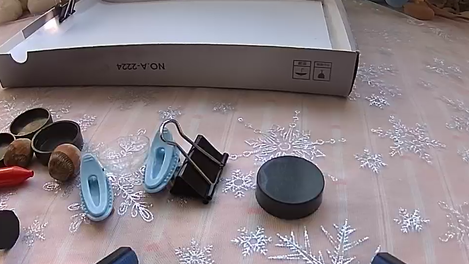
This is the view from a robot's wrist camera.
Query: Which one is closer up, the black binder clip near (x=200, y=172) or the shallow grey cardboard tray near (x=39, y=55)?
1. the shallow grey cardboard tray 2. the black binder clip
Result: 2
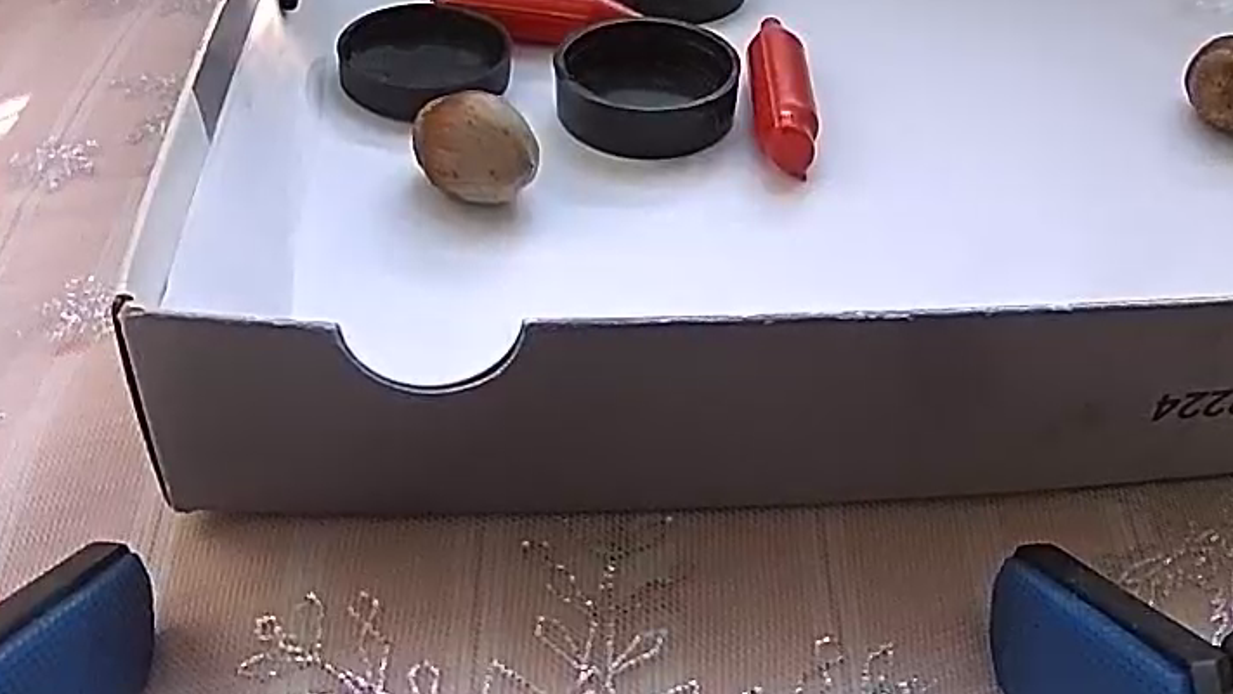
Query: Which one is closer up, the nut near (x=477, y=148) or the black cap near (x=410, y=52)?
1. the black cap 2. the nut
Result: 2
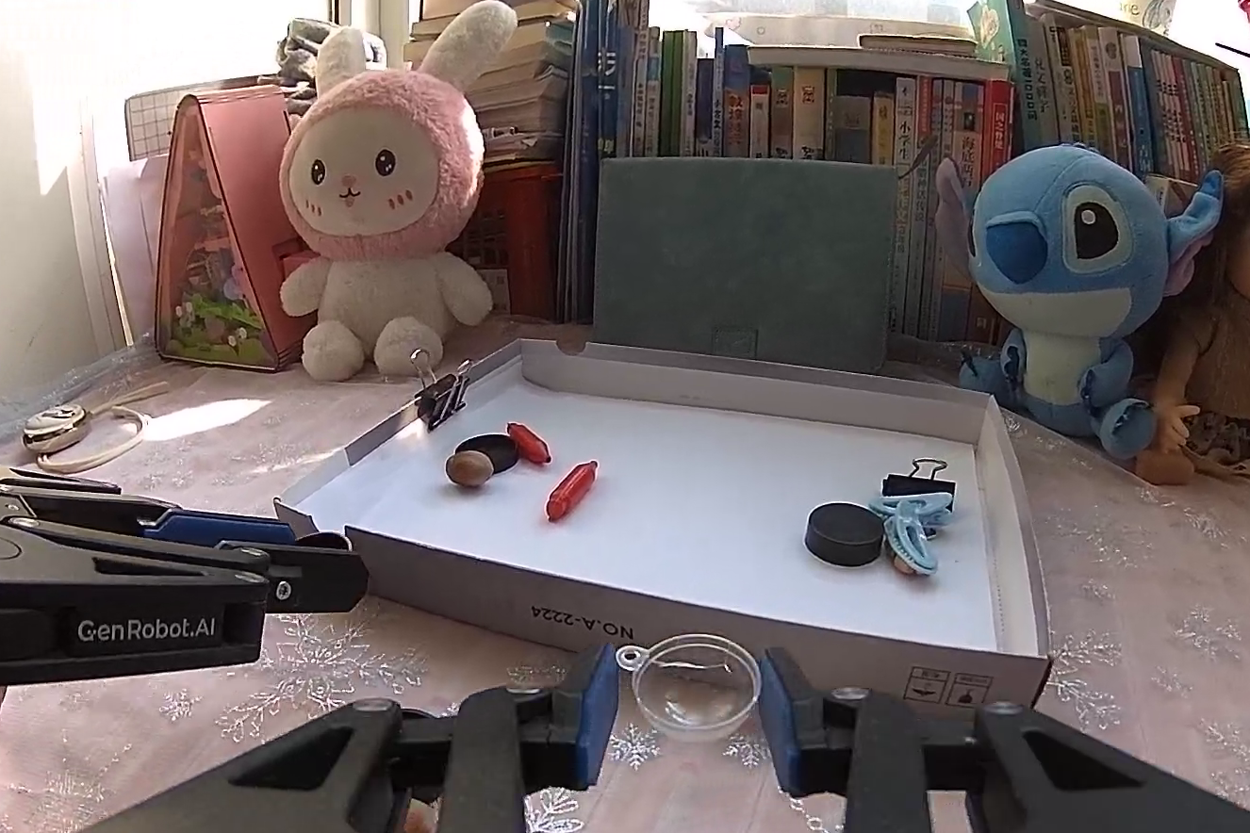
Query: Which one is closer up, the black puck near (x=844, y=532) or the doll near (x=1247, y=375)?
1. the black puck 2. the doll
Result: 1
